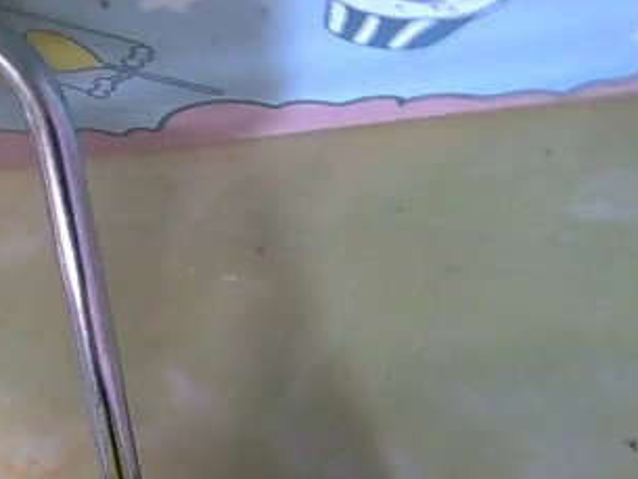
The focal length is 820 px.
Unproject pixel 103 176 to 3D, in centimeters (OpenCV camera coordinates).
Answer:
(-3.1, -0.9, 11.8)

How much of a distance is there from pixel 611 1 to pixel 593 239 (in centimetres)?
2.8

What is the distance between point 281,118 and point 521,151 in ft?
0.10

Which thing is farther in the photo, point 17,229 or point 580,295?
point 17,229

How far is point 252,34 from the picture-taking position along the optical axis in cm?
8.7

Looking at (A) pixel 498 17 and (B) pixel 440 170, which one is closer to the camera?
(A) pixel 498 17

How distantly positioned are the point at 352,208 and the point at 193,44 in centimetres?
3.1

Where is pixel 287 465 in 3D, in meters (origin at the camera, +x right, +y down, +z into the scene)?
(-0.004, 0.029, 0.101)

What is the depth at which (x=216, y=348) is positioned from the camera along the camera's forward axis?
0.11m

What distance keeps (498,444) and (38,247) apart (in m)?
0.07

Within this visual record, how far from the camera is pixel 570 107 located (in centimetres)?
10.4

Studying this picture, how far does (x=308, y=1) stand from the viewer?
3.21 inches

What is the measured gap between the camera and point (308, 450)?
3.97 inches

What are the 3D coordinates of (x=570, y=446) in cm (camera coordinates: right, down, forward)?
(2.8, 2.4, 9.4)

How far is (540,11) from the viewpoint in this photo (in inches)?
3.33

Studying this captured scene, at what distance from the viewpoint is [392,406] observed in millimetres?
100

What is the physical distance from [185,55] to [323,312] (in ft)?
0.12

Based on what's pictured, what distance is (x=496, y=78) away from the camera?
9.9 cm

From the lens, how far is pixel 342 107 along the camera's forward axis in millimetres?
105

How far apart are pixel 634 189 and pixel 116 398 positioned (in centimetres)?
6.4
